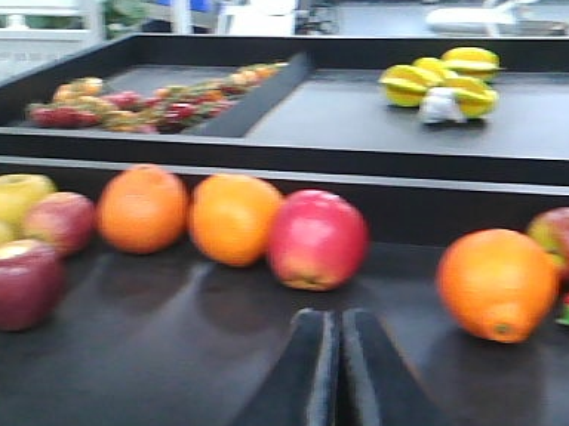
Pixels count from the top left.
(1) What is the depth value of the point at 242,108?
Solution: 119.0 centimetres
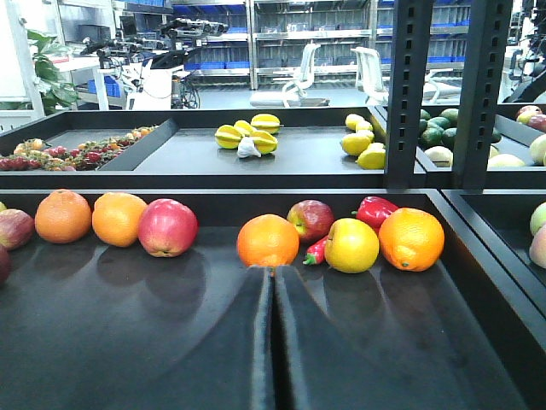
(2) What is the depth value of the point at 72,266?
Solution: 68.7 centimetres
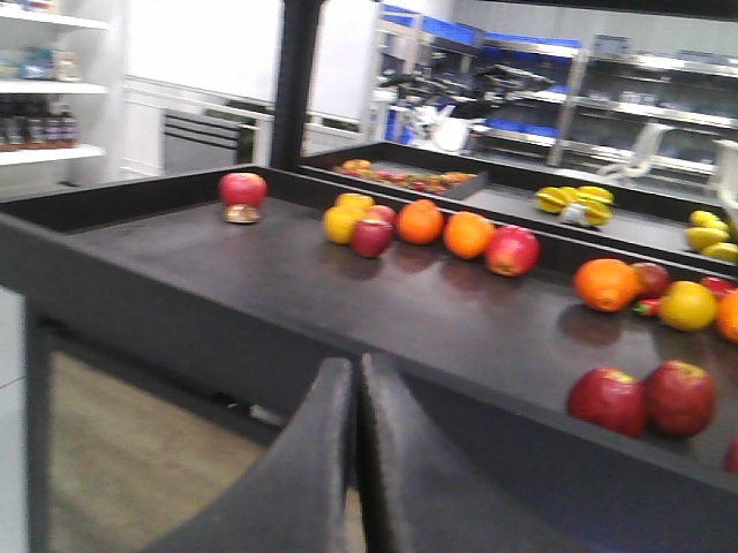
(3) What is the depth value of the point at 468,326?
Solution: 84.4 centimetres
